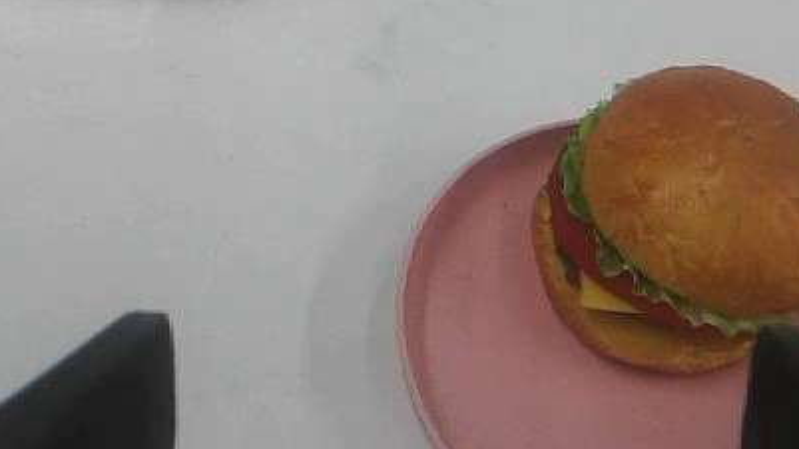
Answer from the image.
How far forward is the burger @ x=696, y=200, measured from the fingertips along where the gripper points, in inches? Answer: The fingertips would draw even with the burger @ x=696, y=200 after a forward move of 7.7 in.
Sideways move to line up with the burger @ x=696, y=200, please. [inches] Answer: The lateral move that lines the hand up with the burger @ x=696, y=200 is 3.0 in right.
